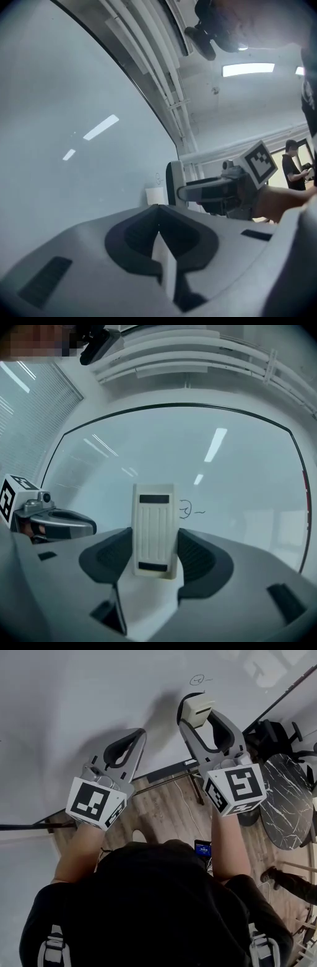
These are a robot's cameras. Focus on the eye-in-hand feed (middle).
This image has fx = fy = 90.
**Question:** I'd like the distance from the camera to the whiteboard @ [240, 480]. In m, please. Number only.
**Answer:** 0.156

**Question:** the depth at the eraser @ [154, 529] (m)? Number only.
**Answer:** 0.097

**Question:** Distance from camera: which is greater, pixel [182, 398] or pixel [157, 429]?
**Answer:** pixel [182, 398]

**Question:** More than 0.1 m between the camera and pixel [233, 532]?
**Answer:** Yep.

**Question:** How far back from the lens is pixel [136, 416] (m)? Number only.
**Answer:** 0.271

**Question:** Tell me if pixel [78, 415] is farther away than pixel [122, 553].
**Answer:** Yep.

